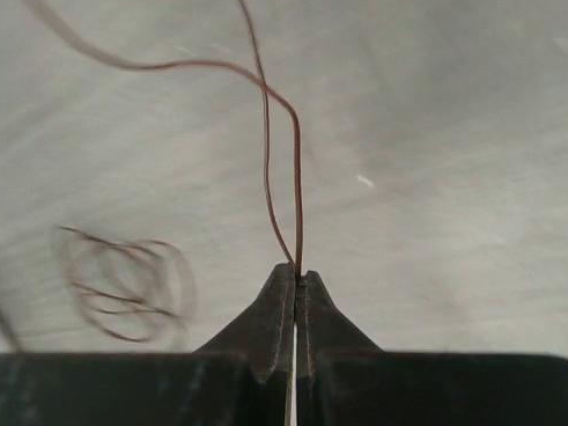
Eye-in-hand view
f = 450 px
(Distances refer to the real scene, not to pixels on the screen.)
- Distance (the point at (x=338, y=296), the point at (x=436, y=373)): 22.7 cm
- Distance (the point at (x=460, y=248), the point at (x=404, y=205)): 3.3 cm
- Distance (the point at (x=351, y=298), the point at (x=103, y=338)): 24.9 cm
- the point at (x=338, y=296) depth: 25.6 cm
- lens-to-point at (x=466, y=364) distance: 3.4 cm
- distance camera to the point at (x=404, y=205): 21.2 cm
